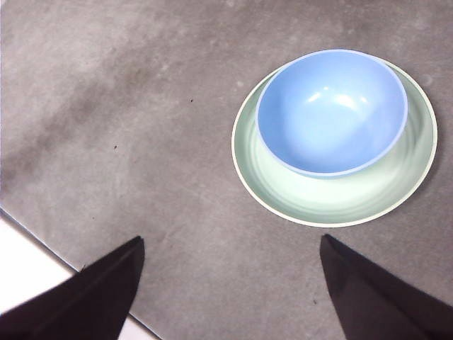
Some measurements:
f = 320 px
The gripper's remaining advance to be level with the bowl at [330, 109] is 0.258 m.
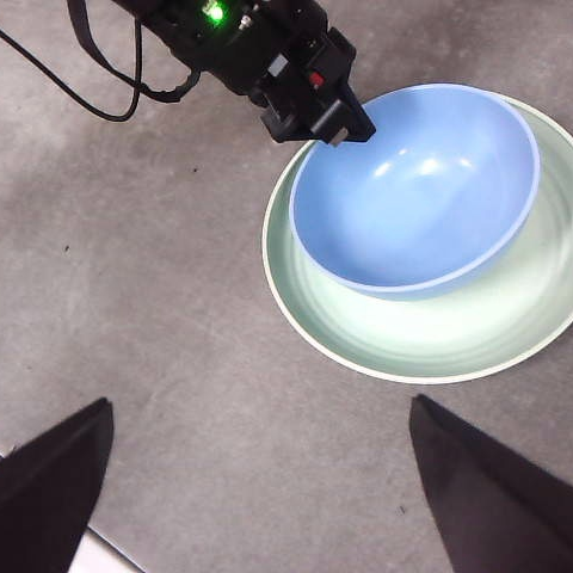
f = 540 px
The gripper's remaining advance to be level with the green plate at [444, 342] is 0.180 m.
